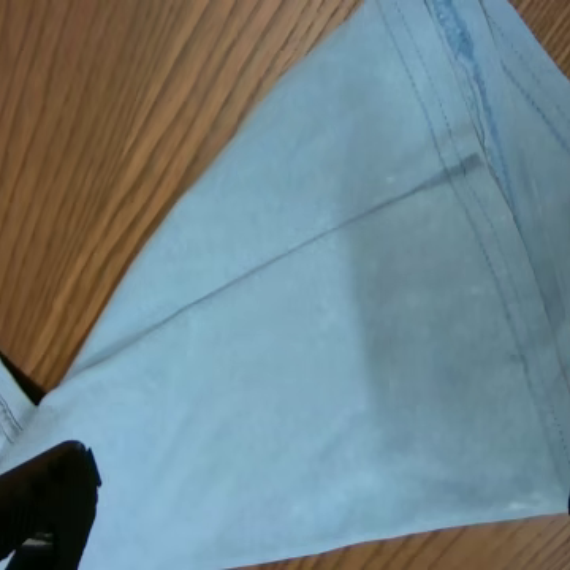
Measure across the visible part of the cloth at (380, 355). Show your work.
True size ≈ 22.5 cm
Opposite edges: (186, 195), (564, 506)
Size in pixels = √((564 − 186)² + (506 − 195)²) = 489 px
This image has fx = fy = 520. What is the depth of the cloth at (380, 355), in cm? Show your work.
Depth = focal length × true size / size in pixels = 520 × 22.5 / 489 = 23.9 cm
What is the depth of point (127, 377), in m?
0.272
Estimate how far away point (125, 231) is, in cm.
24.9
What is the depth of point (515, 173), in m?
0.202
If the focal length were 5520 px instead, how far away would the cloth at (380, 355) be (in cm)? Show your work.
Depth = focal length × true size / size in pixels = 5520 × 22.5 / 489 = 254.0 cm
